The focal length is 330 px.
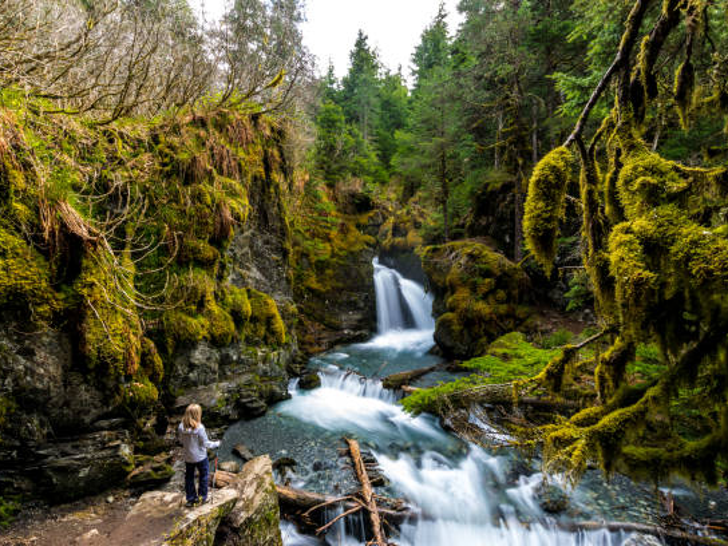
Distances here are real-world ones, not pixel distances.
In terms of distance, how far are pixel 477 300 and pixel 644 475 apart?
11445 millimetres

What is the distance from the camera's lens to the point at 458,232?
18945mm

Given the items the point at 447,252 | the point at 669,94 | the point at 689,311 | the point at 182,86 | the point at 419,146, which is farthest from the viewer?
the point at 419,146

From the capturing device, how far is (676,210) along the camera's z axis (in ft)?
6.25

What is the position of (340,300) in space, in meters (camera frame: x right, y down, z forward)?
(-1.23, 1.39, 16.62)

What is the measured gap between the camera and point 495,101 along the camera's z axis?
16.1m

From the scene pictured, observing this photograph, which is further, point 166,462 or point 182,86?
point 182,86

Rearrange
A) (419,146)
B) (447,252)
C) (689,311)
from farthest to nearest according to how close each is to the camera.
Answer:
(419,146), (447,252), (689,311)

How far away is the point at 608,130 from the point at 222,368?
8.10 metres

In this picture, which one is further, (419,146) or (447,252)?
(419,146)

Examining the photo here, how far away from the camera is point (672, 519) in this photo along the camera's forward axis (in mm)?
5236

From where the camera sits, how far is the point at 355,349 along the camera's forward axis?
14.9m

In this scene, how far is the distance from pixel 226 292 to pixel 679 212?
847 cm

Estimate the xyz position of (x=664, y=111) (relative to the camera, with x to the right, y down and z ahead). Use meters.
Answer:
(2.66, -1.43, 3.06)

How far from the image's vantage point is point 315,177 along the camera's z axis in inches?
650

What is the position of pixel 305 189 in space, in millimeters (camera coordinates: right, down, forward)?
(-2917, -4126, 16145)

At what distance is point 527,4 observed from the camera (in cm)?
1466

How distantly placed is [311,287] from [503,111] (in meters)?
12.9

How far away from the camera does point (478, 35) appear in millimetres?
16789

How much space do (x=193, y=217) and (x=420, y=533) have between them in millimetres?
7627

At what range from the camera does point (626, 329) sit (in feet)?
7.13

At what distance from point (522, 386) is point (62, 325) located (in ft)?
19.0

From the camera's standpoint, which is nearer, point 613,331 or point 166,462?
point 613,331
